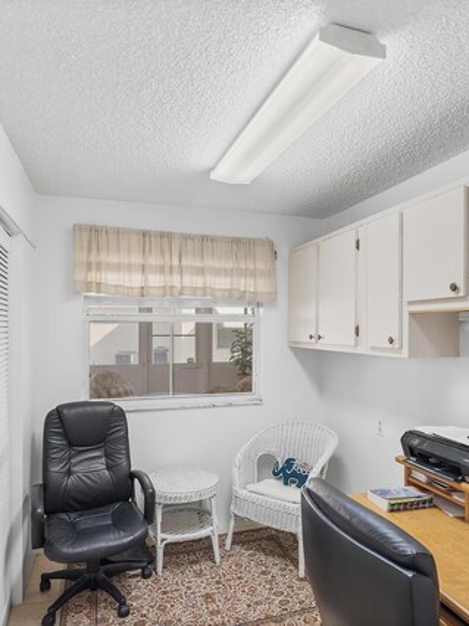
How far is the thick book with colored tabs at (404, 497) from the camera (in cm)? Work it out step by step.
Endpoints: (369, 500), (432, 497)
Real size ≈ 30.3 cm
Apparent size = √((432 − 369)² + (500 − 497)²) = 63 px
Focal length ≈ 460 px
Depth = focal length × real size ÷ apparent size = 460 × 30.3 ÷ 63 = 221.2 cm
